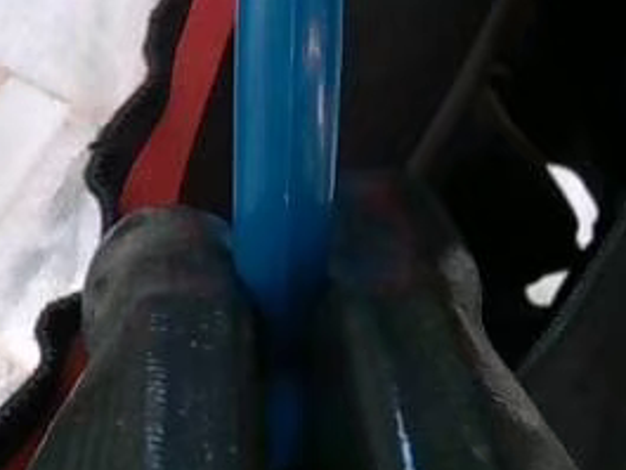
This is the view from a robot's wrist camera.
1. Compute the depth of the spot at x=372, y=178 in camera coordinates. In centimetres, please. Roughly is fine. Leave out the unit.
10
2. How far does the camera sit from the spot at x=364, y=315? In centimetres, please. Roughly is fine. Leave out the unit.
8
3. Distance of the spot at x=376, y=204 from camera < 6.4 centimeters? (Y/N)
N
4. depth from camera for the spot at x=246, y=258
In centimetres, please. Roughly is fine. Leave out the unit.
8
